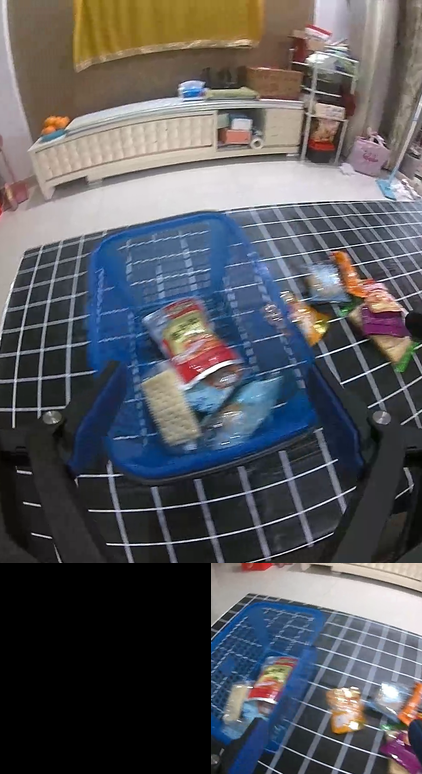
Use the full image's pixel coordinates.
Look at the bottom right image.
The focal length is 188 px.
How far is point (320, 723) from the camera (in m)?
0.332
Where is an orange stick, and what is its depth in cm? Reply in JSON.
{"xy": [411, 702], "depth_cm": 33.0}
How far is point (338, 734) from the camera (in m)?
0.319
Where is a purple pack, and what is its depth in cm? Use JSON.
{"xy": [399, 754], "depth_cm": 27.5}
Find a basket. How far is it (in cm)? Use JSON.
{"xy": [220, 668], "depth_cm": 30.0}
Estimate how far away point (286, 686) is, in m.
0.228
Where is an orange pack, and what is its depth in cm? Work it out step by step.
Location: (346, 708)
Edge pixels: (331, 712), (363, 707)
Size in the image = sqrt((363 - 331)**2 + (712 - 707)**2) = 32 px
Actual size ~ 6.3 cm
Depth = focal length * actual size / size in the image = 188 * 6.3 / 32 = 37.0 cm
